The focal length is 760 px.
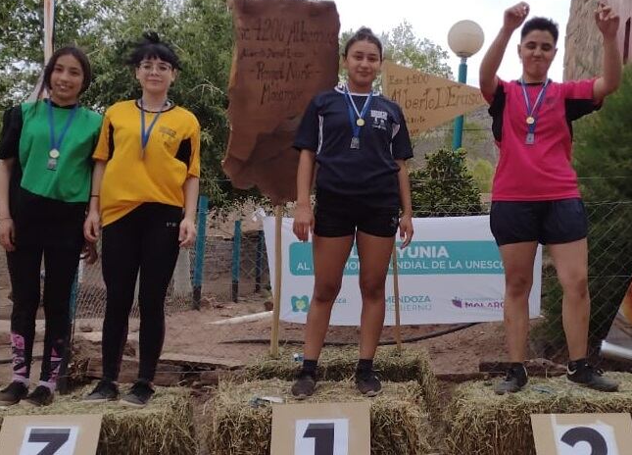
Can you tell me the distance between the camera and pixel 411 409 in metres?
3.03

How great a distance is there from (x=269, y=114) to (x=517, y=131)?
1370 millimetres

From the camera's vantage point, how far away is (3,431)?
302 centimetres

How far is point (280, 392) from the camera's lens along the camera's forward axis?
3.28 m

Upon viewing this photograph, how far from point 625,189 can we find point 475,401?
2.36 metres

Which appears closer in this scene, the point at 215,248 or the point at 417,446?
the point at 417,446

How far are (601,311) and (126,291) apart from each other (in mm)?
2990

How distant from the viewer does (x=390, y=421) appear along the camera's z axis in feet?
9.87

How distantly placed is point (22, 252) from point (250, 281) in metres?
6.97

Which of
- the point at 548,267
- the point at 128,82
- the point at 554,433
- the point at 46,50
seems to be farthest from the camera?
the point at 128,82

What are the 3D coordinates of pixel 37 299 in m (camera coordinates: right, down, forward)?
(-1.23, 0.32, 3.40)

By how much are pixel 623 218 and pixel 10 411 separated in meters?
3.61

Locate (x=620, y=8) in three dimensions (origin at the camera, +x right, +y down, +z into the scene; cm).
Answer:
(354, -255, 879)

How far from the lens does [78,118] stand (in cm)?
343

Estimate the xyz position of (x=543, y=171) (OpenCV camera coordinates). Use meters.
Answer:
(0.96, -0.24, 3.18)

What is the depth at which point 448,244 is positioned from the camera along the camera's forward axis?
19.0 ft

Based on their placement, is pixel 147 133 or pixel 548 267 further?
pixel 548 267

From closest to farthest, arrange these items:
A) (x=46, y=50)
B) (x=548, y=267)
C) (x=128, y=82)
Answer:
1. (x=46, y=50)
2. (x=548, y=267)
3. (x=128, y=82)

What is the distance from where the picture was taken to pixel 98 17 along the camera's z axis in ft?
42.3

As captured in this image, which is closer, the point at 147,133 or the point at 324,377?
the point at 147,133

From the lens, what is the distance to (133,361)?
4.73 meters

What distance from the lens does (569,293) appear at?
10.5ft

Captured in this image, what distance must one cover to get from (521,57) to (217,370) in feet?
8.79
